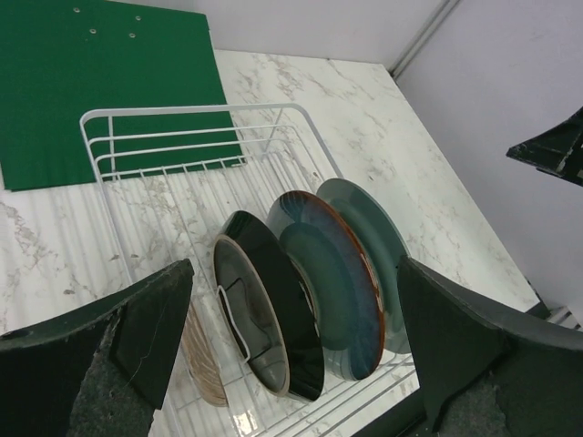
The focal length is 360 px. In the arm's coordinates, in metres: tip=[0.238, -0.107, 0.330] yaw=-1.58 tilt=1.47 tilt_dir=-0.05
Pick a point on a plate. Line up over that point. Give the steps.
Plate: pixel (326, 254)
Going straight down, the gripper lands at: (194, 369)
Offset right in the image: about 0.085 m
Offset up in the image: about 0.086 m
Image right, in the arm's axes = (cos(yaw), sin(yaw)) = (cos(-1.58), sin(-1.58)) = (-0.009, -1.000)
Image up, in the arm's axes = (-sin(yaw), cos(yaw)) = (1.000, -0.009)
Move = offset right * image right + offset up * image up = 0.085 * (-0.009, -1.000) + 0.086 * (1.000, -0.009) = (0.085, -0.086) m
Target = tip + move = (0.238, -0.107) + (0.085, -0.086) = (0.323, -0.193) m
Distance to move = sqrt(0.085^2 + (-0.086)^2) = 0.121 m
Already lined up (within 0.02 m)? 0.121 >= 0.02, so no
